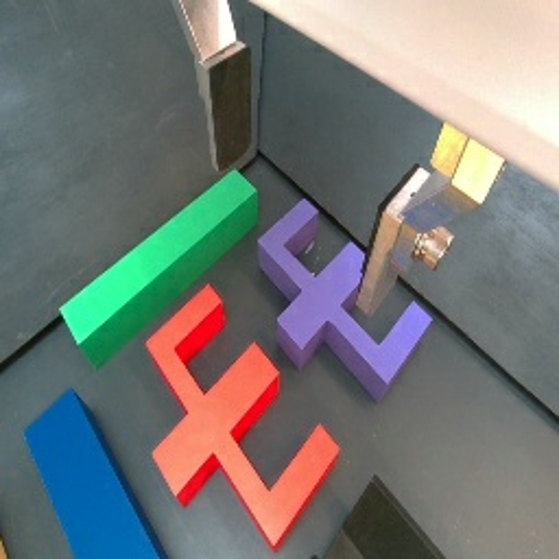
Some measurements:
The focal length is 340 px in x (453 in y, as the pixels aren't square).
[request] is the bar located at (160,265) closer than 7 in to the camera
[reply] no
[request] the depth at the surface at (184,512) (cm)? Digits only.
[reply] 25.4
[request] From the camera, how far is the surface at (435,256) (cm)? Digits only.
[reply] 12.0
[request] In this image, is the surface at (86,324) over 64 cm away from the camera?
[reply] no
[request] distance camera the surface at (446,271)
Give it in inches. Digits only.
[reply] 12.7
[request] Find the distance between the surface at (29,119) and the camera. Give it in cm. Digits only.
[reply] 30.2
